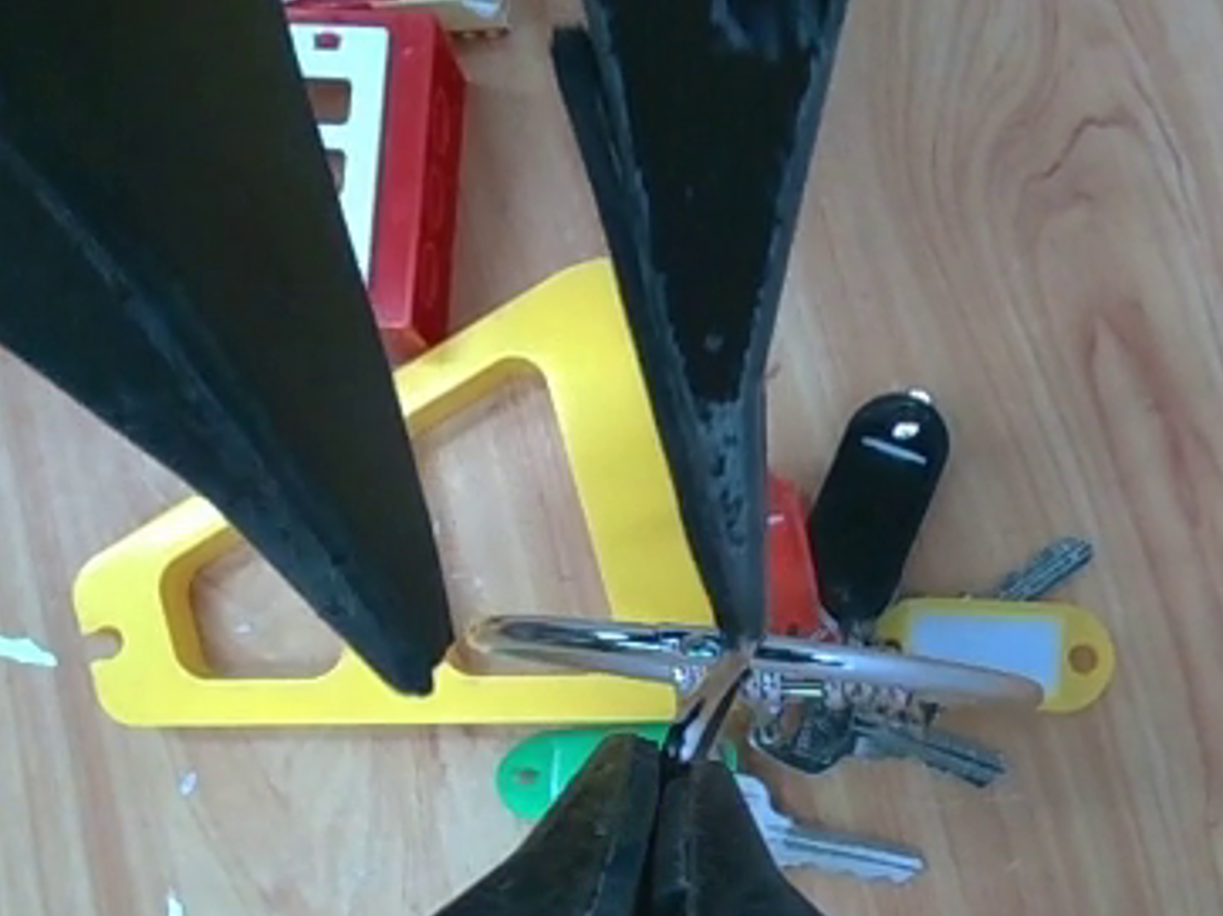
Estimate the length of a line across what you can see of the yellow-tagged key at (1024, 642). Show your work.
True span: about 4.2 cm
Edges: (921, 599), (1111, 679)
Span in pixels = sqrt((1111 - 921)^2 + (679 - 599)^2) = 206 px
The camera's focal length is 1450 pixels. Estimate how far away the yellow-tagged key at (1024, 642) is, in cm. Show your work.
Depth = focal length * true span / span in pixels = 1450 * 4.2 / 206 = 29.6 cm
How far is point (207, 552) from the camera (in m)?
0.299
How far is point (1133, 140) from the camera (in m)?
0.309
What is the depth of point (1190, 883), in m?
0.298
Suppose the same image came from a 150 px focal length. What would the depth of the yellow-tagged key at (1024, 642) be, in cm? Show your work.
Depth = focal length * true span / span in pixels = 150 * 4.2 / 206 = 3.1 cm
